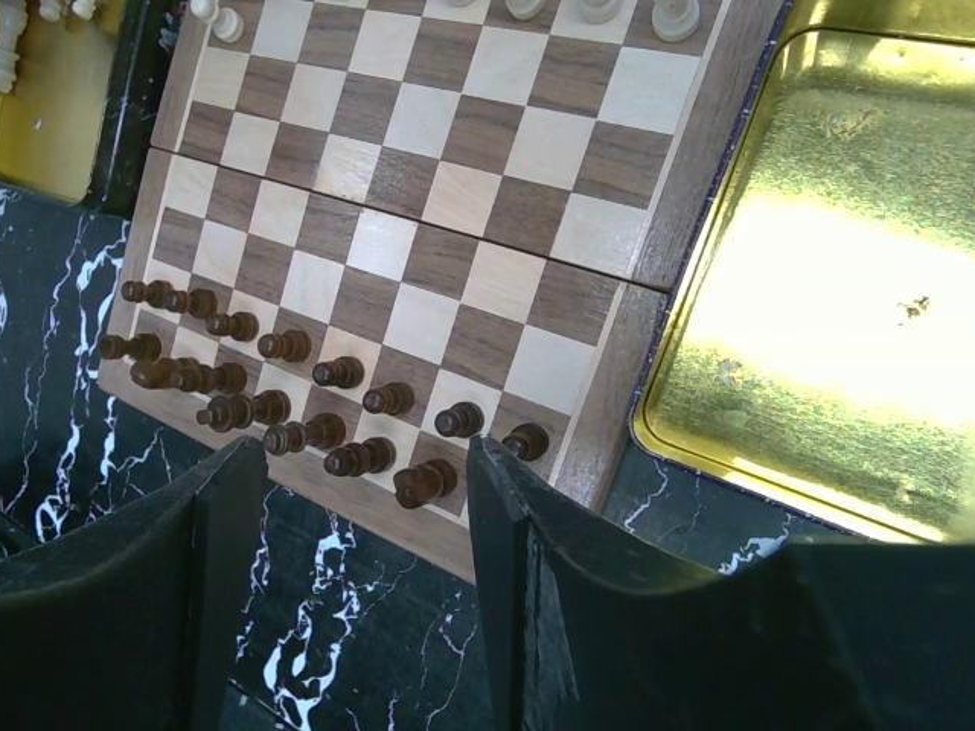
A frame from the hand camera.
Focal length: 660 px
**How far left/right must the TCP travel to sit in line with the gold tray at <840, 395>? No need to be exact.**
176 mm to the right

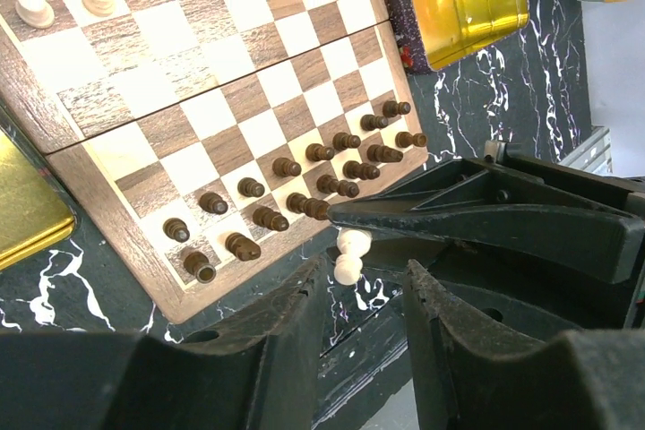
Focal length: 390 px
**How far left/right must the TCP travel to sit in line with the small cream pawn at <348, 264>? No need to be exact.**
6 mm to the left

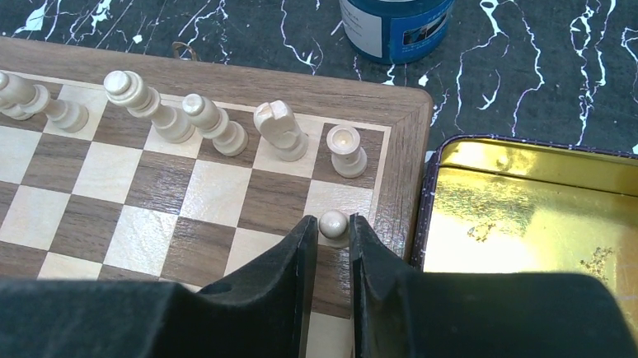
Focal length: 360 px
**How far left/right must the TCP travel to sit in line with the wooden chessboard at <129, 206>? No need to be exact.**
102 mm to the left

